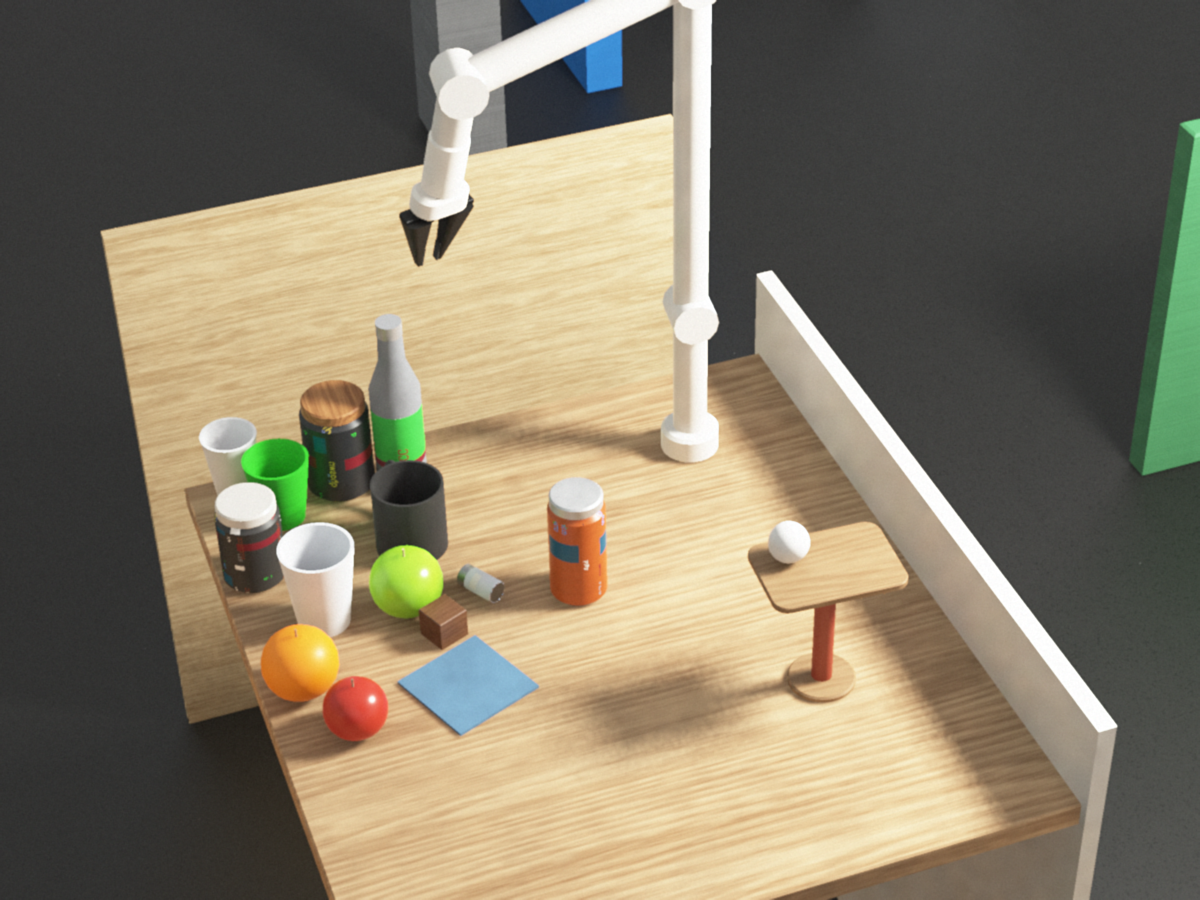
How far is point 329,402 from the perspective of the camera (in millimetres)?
2755

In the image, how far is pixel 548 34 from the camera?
2.448 meters

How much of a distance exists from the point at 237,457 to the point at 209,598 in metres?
0.670

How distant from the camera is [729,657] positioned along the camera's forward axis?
8.504ft

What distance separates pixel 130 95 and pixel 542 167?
205.7 cm

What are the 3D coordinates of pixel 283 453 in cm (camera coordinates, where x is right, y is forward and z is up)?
(-36.8, 277.7, -0.4)

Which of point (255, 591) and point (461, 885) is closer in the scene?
point (461, 885)

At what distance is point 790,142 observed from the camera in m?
4.773

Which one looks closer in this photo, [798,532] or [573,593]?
[798,532]

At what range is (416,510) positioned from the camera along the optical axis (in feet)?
8.752

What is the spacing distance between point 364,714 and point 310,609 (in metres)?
0.179

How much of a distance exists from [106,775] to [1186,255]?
5.888ft

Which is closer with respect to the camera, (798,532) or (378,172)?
(798,532)

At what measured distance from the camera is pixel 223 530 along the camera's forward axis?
103.76 inches

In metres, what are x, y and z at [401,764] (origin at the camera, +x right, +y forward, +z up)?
(-0.205, 2.476, -0.326)

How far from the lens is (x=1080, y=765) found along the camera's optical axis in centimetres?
239.4

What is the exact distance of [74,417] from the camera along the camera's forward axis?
4.109 meters
